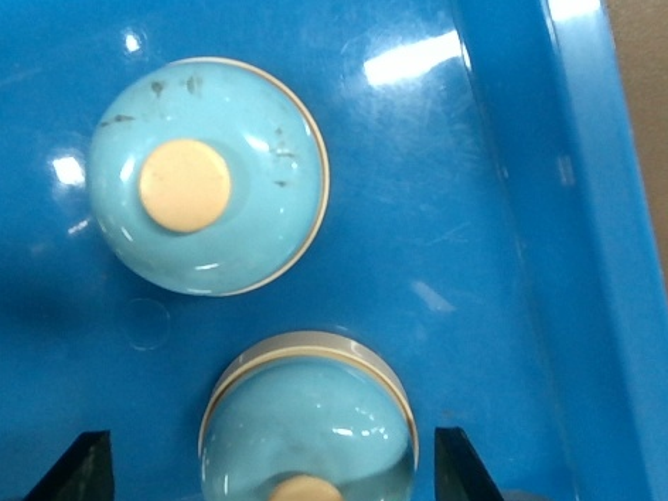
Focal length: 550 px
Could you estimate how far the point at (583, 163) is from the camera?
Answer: Around 0.133 m.
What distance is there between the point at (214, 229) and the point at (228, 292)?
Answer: Around 0.022 m.
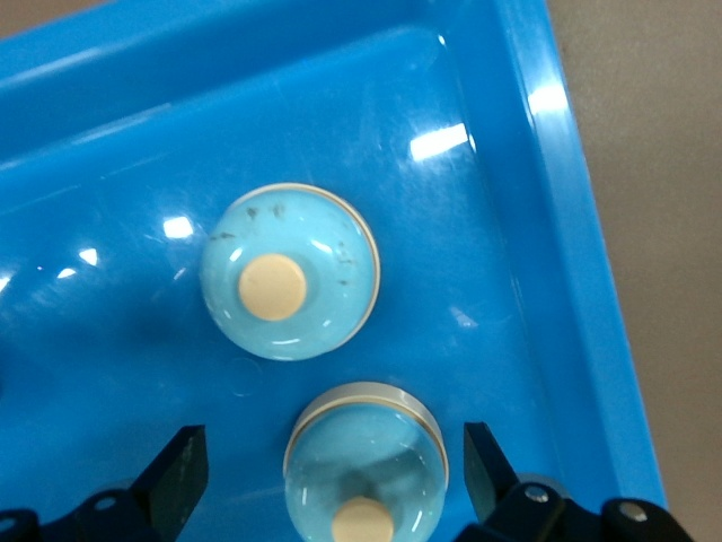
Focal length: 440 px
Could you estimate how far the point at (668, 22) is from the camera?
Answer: Around 0.160 m.
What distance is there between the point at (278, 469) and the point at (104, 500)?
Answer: Around 0.092 m.
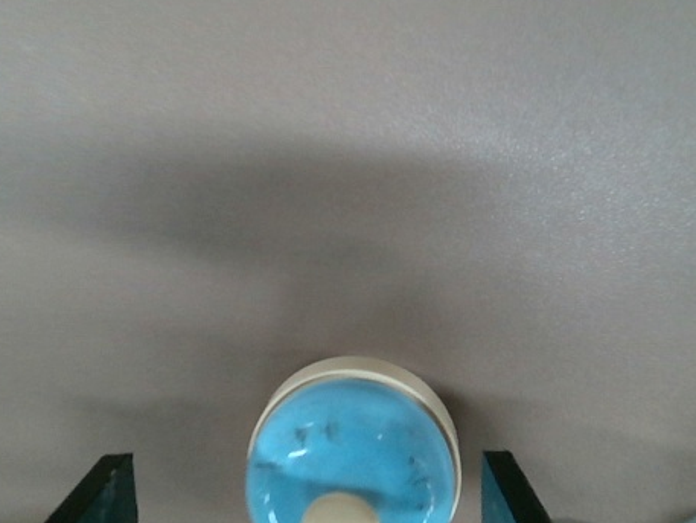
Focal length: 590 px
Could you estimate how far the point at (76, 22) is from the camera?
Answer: Around 0.178 m.
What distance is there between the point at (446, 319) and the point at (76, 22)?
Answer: Around 0.145 m.
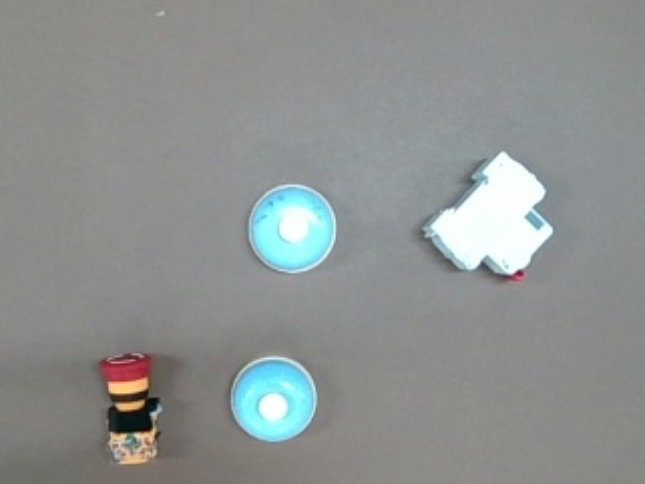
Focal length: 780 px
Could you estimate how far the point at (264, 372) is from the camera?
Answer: Around 0.551 m.
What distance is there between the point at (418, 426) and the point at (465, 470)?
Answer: Around 0.050 m.
